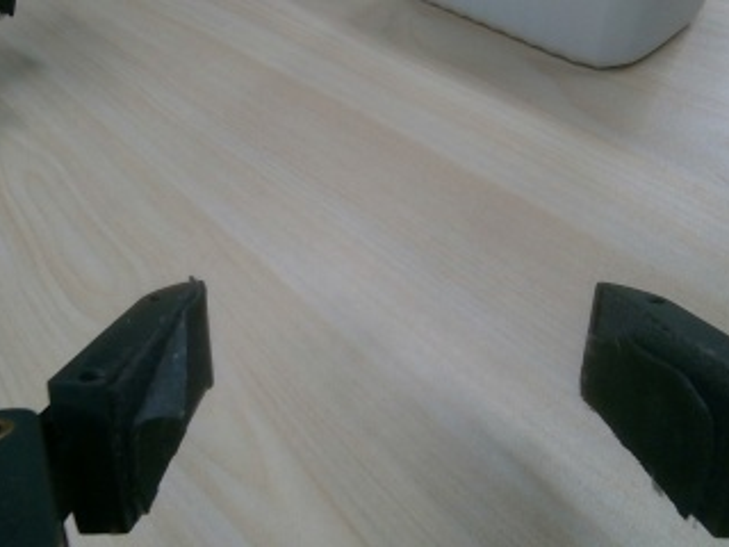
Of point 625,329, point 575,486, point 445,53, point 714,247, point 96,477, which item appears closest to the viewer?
point 96,477

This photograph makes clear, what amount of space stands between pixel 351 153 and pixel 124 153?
0.368ft

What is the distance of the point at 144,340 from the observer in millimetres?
73

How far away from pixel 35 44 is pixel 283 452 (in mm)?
321

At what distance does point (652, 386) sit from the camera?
0.260 feet

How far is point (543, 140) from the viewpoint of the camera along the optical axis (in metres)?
0.20

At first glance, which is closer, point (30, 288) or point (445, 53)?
point (30, 288)

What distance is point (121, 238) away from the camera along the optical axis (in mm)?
201

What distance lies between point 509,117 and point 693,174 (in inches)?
2.74

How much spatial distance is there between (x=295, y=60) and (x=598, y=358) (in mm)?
217

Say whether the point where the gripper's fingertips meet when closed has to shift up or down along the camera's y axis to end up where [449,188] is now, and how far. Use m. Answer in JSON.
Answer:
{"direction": "up", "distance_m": 0.039}

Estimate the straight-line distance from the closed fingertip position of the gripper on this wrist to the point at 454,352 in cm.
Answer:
4.8

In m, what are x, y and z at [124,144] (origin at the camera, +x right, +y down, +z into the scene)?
(-0.116, -0.062, 0.235)

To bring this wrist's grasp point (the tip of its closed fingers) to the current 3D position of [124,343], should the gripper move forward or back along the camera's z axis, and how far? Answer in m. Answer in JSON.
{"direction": "back", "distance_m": 0.040}

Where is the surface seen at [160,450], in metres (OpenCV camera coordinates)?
(-0.031, 0.027, 0.074)

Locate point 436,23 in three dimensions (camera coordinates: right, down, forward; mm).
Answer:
(36, -126, 250)

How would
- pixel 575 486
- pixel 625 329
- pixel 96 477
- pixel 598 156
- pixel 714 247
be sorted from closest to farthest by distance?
pixel 96 477, pixel 625 329, pixel 575 486, pixel 714 247, pixel 598 156

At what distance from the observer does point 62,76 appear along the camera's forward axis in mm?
281

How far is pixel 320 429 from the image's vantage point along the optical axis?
0.14 metres

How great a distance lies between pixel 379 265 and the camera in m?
0.17

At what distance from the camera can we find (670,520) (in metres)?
0.12

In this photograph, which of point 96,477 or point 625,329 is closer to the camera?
point 96,477

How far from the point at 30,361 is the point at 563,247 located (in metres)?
0.19

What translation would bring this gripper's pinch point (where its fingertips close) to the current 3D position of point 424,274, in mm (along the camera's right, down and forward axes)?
(15, -6, 56)

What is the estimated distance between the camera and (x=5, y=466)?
5.5cm

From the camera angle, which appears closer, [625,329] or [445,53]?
[625,329]

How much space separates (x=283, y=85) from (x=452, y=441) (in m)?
0.18
